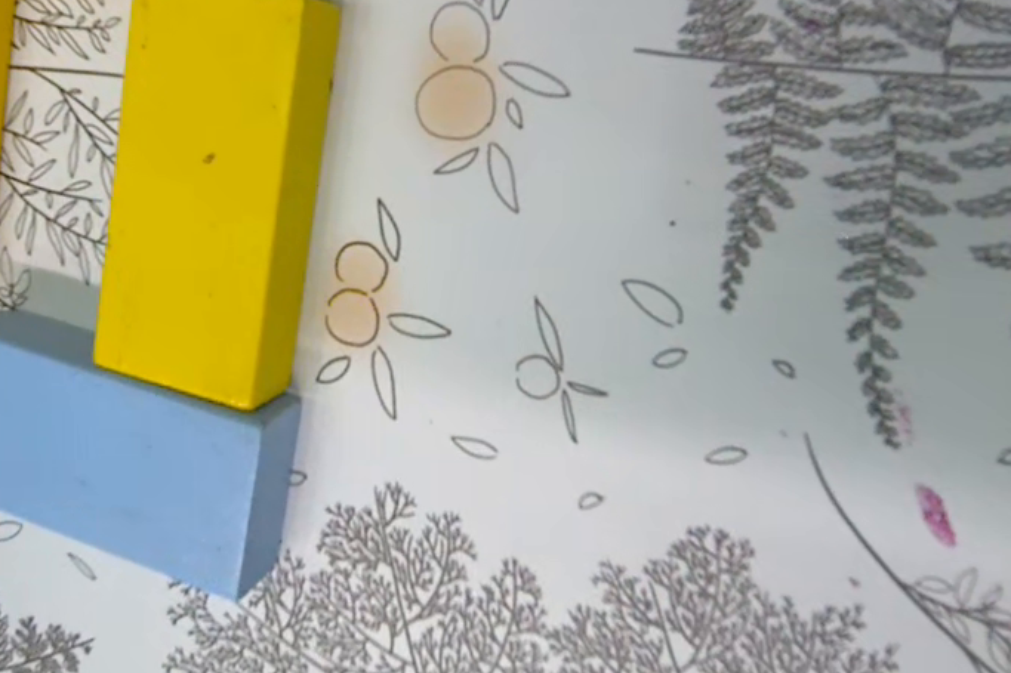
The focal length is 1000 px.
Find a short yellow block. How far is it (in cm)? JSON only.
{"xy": [230, 48], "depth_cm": 15.1}
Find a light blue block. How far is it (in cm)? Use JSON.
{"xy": [111, 460], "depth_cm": 16.4}
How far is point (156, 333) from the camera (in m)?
0.160
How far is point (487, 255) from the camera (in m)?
0.157
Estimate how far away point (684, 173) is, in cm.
14.6
